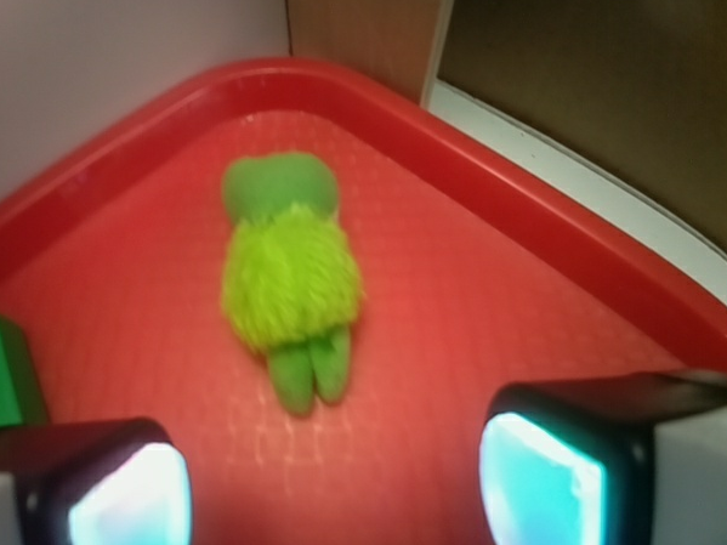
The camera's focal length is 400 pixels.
What depth does the camera see the spot at pixel (635, 41) at?
13.6 cm
Give me the depth of the spot at pixel (290, 96).
17.2 cm
What is the true 3D distance from the spot at pixel (584, 41) to the spot at pixel (635, 41)?
1.8 cm
